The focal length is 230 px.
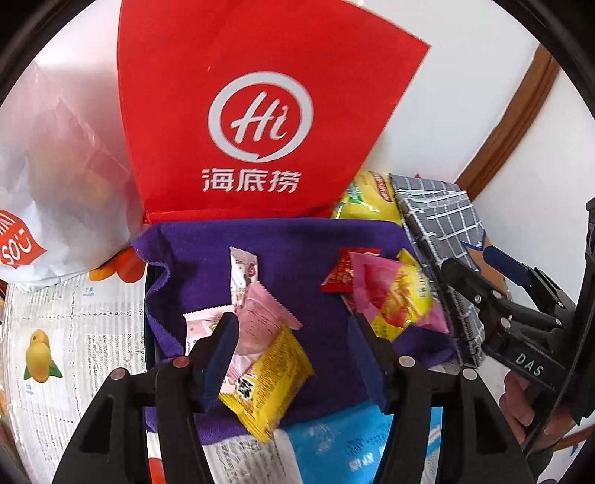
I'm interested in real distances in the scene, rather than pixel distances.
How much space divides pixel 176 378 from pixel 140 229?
0.234 m

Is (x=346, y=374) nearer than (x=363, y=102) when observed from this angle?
No

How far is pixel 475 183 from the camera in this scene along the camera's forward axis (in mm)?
444

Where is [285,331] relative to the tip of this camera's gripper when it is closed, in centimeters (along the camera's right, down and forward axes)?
(-0.6, 2.2, 4.3)

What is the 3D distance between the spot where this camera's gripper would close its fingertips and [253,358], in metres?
0.062

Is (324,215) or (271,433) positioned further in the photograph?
(324,215)

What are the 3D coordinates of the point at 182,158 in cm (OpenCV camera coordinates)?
(-9.5, -8.6, 16.5)

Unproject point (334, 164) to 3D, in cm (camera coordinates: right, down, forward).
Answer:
(4.0, -9.3, 21.1)

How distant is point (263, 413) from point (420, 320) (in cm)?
15.5

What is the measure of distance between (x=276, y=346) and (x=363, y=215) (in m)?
0.224

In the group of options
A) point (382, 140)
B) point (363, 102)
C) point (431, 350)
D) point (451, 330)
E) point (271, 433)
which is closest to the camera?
point (271, 433)

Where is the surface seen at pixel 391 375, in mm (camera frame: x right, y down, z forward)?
(35, 41, 68)

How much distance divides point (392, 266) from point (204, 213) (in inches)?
7.88

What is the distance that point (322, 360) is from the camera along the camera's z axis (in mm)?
216

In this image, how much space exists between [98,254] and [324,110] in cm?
26.9

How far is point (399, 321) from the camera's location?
0.616 ft

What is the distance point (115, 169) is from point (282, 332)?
235 millimetres

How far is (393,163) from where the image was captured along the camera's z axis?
384 millimetres

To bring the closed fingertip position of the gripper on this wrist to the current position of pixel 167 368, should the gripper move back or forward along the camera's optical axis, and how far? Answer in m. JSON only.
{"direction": "back", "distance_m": 0.064}

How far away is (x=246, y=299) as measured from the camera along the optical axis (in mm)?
181

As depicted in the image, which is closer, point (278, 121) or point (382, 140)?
point (278, 121)

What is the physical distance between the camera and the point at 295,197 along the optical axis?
241mm

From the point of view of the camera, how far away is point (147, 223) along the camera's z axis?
23.8 cm

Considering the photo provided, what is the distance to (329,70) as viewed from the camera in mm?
124

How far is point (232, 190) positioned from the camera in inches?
8.38

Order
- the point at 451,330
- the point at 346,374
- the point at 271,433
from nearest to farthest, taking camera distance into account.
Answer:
1. the point at 271,433
2. the point at 346,374
3. the point at 451,330

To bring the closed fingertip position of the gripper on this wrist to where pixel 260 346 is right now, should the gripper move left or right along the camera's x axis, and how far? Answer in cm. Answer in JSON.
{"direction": "left", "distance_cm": 2.6}
